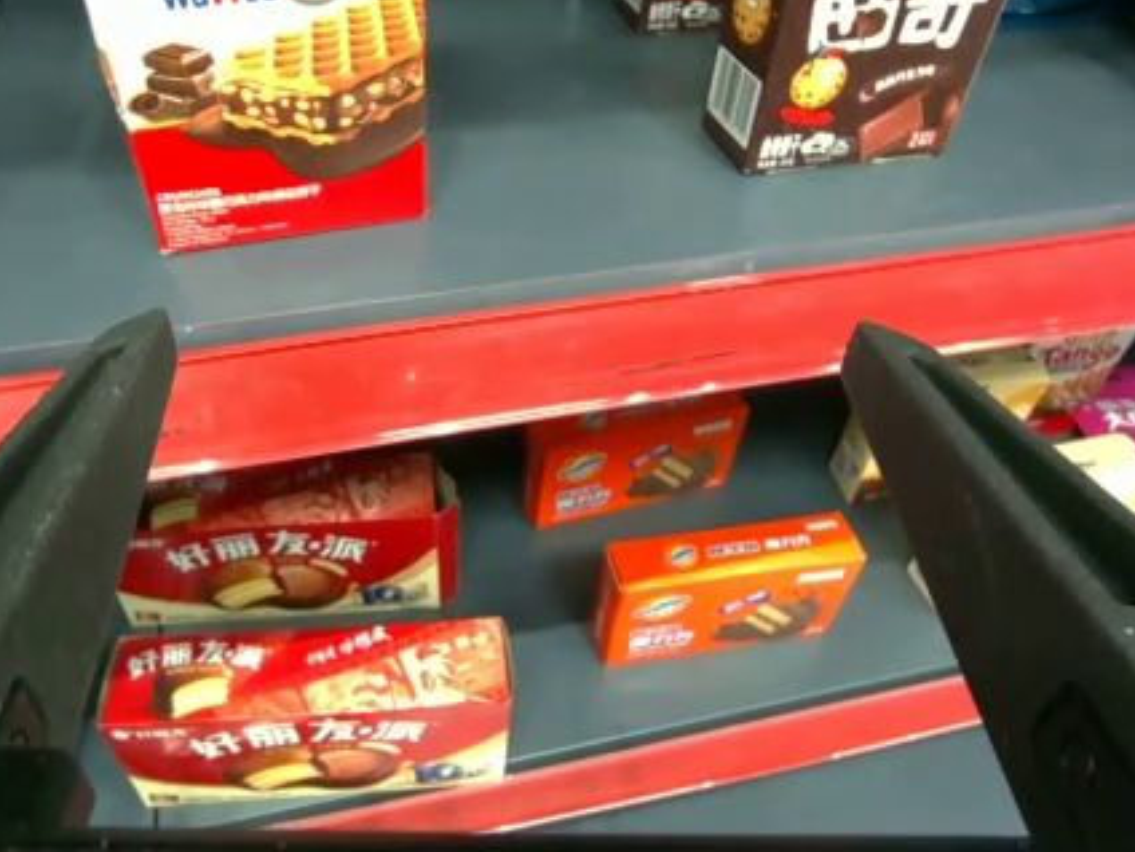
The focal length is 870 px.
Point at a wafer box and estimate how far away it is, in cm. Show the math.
Position in the image: (271, 49)
Edges: (105, 71), (427, 65)
Span in the image = sqrt((427 - 105)^2 + (71 - 65)^2) = 322 px
Real span ≈ 10.5 cm
Distance = focal length * real span / span in the image = 870 * 10.5 / 322 = 28.4 cm
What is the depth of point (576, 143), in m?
0.361
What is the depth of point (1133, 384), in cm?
77.0
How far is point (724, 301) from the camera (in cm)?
30.1
